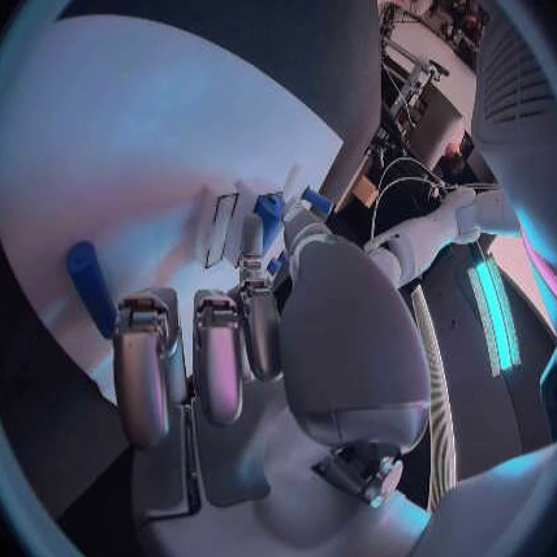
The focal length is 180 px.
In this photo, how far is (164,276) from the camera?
114 millimetres

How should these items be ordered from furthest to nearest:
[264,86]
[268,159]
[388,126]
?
[388,126] → [268,159] → [264,86]

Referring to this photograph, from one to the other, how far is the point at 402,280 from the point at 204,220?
0.402 metres

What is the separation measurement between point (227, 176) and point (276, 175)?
6.6cm

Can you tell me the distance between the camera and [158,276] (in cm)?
10.8

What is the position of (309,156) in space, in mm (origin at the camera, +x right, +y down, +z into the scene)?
(38, -121, 196)

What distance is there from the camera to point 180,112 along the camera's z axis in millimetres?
59

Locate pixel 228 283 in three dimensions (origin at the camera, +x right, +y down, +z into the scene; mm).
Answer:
(-65, 5, 223)

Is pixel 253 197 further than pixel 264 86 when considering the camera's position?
Yes

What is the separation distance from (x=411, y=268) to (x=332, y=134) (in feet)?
0.953

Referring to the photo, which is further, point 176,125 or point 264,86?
point 264,86

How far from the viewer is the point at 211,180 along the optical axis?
10.2 centimetres

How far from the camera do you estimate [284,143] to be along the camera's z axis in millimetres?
140

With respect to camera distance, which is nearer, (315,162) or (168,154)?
(168,154)

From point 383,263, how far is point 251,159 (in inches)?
12.51

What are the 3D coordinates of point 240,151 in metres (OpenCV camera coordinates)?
(-0.026, -0.069, 0.106)

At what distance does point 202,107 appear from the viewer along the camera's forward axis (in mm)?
66

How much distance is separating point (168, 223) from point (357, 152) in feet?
1.722

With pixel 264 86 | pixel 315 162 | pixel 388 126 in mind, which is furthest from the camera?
pixel 388 126

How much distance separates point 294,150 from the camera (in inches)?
6.34

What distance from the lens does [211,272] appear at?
0.172m

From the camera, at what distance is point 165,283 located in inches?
4.68

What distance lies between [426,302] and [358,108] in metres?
3.363
